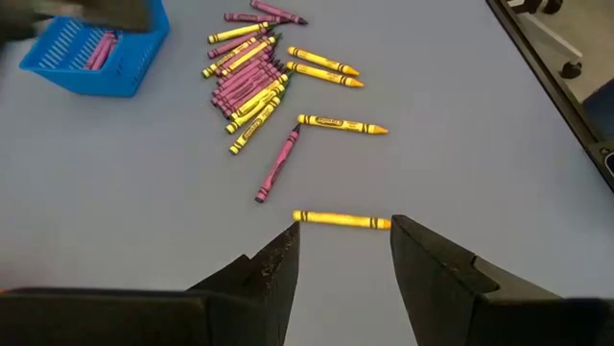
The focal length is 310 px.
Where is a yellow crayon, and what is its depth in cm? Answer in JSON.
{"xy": [299, 53], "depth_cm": 36.2}
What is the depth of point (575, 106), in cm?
29.4
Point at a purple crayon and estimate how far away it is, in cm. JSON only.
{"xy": [293, 138], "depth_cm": 31.0}
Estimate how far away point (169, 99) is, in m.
0.36
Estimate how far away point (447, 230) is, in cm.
26.1
